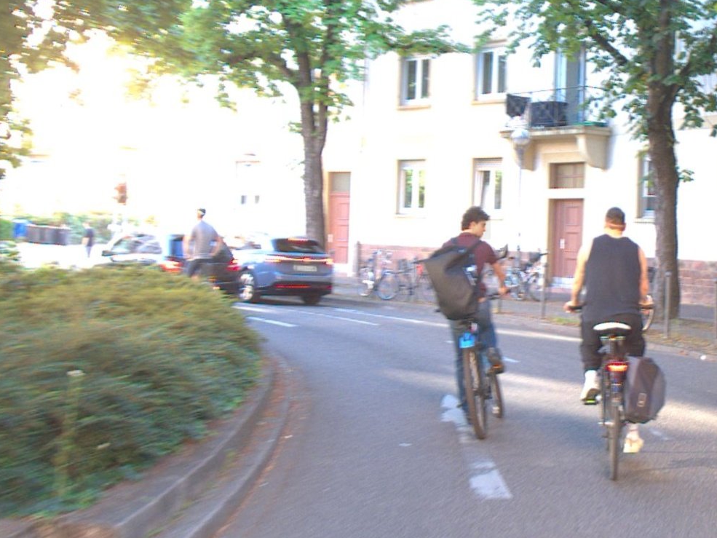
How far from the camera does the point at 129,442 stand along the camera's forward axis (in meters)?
6.37

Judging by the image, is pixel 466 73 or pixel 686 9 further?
pixel 466 73

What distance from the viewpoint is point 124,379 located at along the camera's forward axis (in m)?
6.70

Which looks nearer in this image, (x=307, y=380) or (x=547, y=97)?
(x=307, y=380)

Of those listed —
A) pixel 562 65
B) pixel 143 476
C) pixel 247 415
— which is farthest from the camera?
pixel 562 65

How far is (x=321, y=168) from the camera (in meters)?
31.9

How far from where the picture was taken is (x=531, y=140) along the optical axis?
30376mm

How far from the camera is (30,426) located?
228 inches

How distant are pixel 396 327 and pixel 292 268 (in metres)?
6.19

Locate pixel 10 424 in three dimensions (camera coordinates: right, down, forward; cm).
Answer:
(-162, 70, 579)

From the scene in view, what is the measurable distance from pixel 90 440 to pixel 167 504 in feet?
2.10

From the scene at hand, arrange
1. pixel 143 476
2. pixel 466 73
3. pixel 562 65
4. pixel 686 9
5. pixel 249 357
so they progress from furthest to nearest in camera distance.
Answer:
pixel 466 73, pixel 562 65, pixel 686 9, pixel 249 357, pixel 143 476

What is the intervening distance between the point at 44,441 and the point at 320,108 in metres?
26.0

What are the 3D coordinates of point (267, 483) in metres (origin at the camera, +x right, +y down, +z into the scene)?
(-0.57, 1.30, 7.66)

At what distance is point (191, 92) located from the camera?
111ft

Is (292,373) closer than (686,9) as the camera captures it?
Yes

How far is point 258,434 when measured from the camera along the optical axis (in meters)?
8.74

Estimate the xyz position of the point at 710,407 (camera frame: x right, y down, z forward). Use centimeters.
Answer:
(334, 126, 1091)

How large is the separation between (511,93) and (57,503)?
1050 inches

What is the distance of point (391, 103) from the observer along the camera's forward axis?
34.9m

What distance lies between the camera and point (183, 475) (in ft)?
21.6

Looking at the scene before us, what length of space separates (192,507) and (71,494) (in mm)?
614

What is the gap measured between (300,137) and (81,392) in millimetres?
31682
